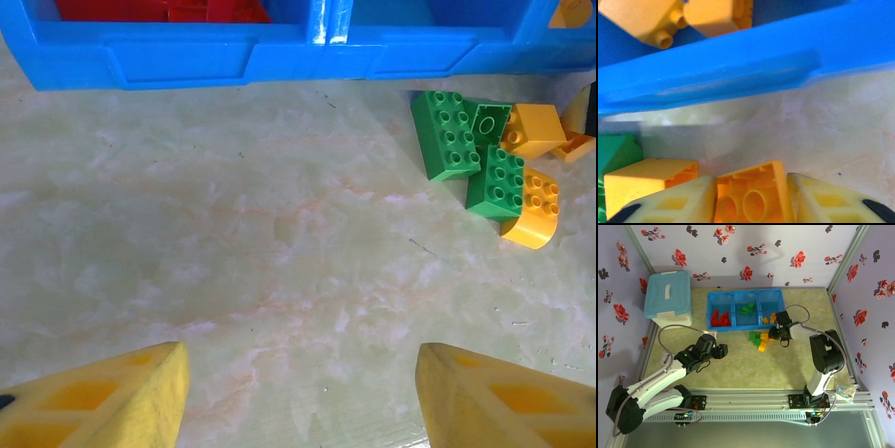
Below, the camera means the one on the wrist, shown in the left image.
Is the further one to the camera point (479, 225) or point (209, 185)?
point (479, 225)

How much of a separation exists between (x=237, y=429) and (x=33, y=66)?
0.205 metres

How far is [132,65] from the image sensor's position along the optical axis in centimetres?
18.7

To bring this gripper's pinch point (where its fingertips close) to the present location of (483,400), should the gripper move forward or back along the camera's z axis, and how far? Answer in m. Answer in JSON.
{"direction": "back", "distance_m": 0.032}

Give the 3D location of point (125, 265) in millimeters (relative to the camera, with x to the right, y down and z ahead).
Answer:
(-94, 23, 198)

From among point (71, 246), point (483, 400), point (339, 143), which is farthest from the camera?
point (339, 143)

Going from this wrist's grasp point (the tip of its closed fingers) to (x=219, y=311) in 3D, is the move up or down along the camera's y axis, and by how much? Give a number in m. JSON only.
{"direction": "down", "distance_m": 0.020}

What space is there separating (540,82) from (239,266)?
12.73 inches

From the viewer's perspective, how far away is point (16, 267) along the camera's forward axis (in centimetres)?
18.4

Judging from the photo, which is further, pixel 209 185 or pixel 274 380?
pixel 209 185

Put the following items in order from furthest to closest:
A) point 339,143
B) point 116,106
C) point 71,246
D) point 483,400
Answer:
point 339,143
point 116,106
point 71,246
point 483,400

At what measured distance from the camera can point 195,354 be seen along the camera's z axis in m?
0.195

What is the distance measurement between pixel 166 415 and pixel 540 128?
0.305 m

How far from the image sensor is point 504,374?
7.2 centimetres

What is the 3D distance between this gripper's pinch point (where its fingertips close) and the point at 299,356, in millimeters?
123

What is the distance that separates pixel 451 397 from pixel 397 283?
0.168 m

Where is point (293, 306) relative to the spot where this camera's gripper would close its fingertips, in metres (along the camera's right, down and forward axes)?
(-0.004, 0.019, 0.121)

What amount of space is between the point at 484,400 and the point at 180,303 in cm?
16.9

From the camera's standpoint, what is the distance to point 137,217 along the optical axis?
0.676ft

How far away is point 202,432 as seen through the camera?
0.186m

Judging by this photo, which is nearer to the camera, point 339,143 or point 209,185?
point 209,185

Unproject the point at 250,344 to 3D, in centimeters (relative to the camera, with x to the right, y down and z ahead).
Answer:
(-2.7, 6.7, 20.4)

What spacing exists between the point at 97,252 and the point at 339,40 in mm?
177

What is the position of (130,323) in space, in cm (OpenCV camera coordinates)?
(-8.8, 5.2, 19.1)

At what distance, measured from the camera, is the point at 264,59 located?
0.206 m

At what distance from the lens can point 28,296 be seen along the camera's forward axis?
0.182 meters

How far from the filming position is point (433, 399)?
3.27 inches
